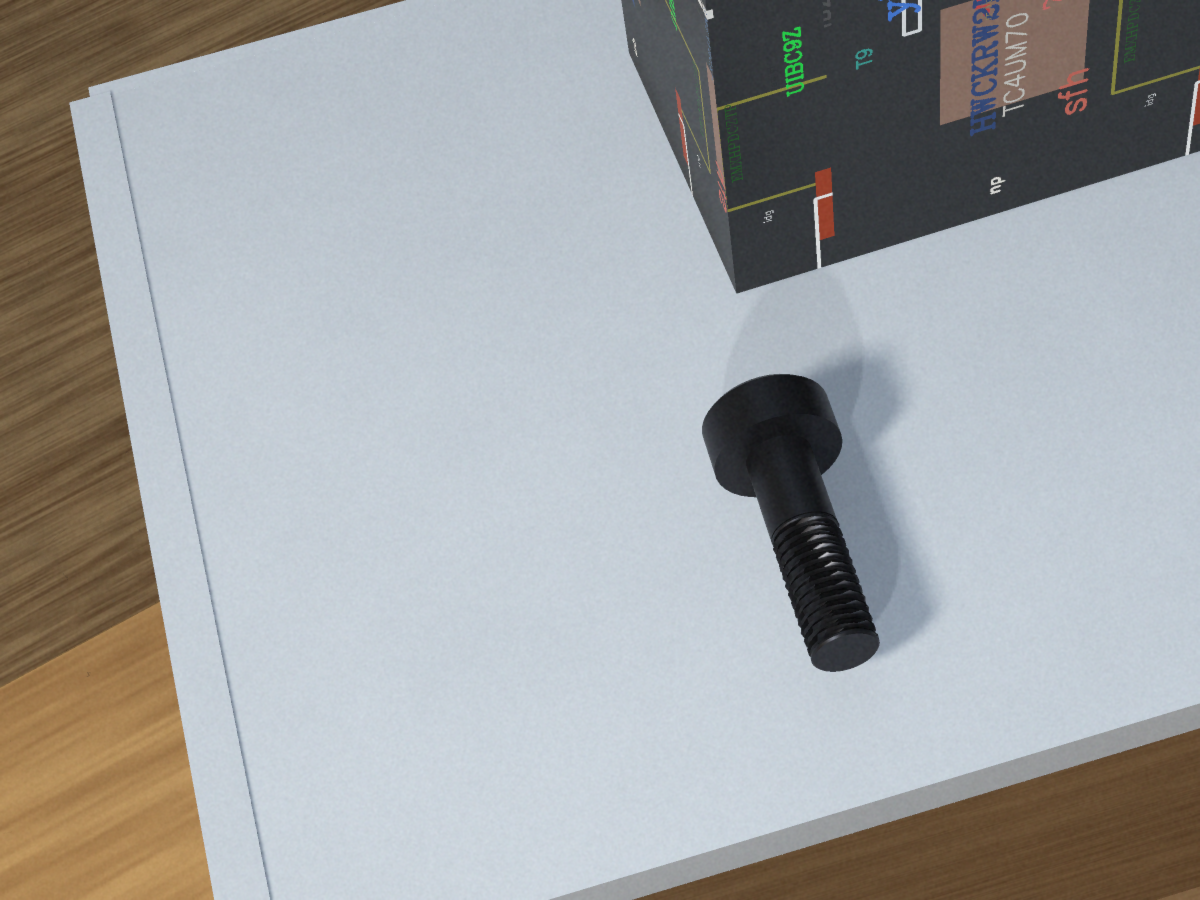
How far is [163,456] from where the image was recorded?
0.42 m

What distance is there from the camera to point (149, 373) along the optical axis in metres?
0.43

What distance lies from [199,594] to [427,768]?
56 mm

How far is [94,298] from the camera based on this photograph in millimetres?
2101

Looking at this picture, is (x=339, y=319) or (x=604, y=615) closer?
(x=604, y=615)

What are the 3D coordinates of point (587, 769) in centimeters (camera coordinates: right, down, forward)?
(-0.2, 5.2, 37.5)

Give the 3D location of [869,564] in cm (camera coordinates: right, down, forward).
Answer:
(4.6, 2.0, 39.2)

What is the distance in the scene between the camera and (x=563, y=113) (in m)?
0.46

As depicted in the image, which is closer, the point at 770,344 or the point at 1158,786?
the point at 770,344

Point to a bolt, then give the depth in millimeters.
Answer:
(784,471), 384 millimeters

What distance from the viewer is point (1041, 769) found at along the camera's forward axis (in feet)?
1.22

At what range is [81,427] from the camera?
2.01m

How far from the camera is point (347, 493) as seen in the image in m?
0.41

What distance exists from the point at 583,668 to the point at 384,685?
0.112ft

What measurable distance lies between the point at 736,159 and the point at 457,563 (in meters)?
0.09

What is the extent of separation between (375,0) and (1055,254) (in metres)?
1.94

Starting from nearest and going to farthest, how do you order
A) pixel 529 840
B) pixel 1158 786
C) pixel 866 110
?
pixel 529 840 → pixel 866 110 → pixel 1158 786

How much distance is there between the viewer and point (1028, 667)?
14.83 inches
